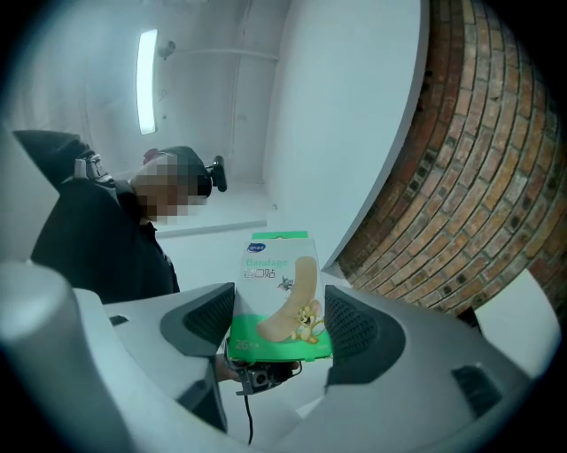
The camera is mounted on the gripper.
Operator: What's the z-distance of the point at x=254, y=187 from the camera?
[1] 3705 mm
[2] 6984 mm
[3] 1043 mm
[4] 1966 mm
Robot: 4
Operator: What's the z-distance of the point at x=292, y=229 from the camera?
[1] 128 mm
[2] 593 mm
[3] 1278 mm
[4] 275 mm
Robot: 3
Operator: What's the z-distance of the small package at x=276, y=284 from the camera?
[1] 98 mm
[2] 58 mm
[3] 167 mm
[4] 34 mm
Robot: 1
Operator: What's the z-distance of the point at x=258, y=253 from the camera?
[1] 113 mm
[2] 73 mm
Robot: 1
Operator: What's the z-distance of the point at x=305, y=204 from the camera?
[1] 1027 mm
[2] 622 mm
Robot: 1
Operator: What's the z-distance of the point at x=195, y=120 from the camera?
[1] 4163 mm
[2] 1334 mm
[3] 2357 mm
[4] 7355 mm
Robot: 2
